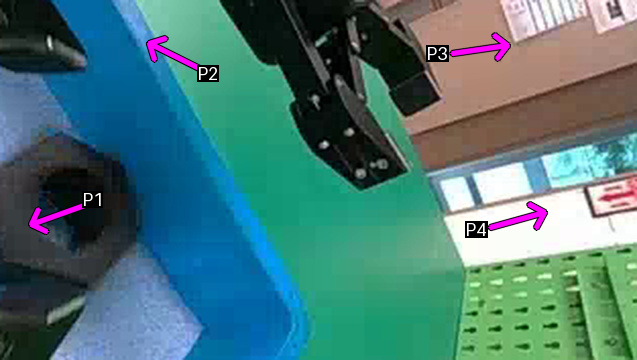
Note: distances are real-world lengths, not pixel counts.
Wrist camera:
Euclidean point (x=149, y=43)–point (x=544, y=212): 138 centimeters
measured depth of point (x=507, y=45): 231 centimeters
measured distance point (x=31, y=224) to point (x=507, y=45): 246 centimeters
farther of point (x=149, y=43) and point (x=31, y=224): point (x=149, y=43)
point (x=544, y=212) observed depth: 139 centimeters
